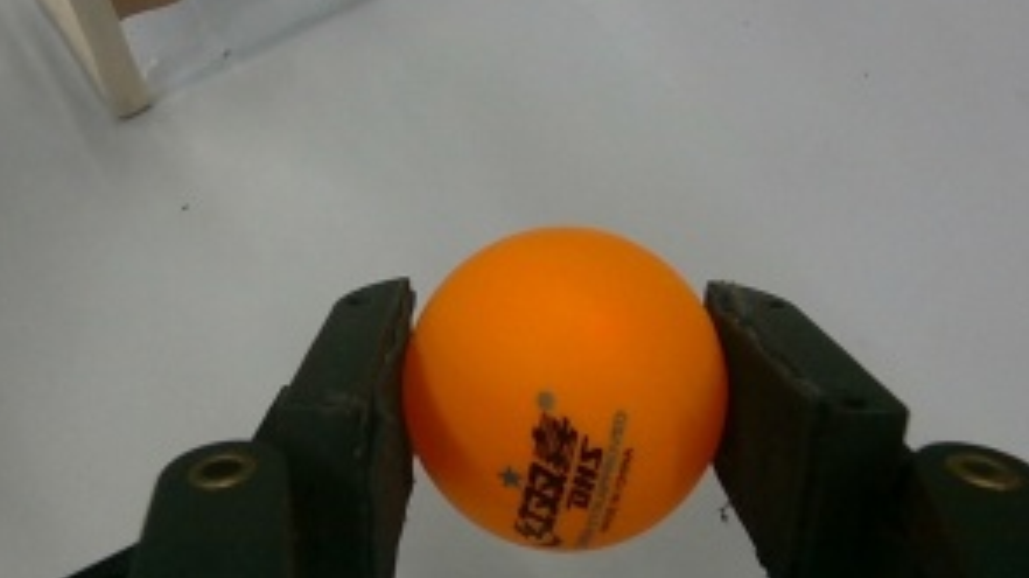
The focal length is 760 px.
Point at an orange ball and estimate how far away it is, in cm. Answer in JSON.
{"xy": [565, 380], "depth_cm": 6.5}
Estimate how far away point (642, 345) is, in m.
0.07
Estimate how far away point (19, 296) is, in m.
0.19
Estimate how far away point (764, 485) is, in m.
0.08
